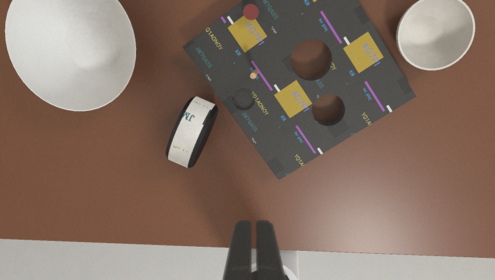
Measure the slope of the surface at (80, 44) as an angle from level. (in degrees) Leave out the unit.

0

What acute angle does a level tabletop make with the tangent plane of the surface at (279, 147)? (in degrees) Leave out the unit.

0

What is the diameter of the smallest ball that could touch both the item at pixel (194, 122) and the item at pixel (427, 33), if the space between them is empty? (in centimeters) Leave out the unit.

22

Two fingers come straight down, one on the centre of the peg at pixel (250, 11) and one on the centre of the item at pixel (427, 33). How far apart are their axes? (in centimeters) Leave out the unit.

20

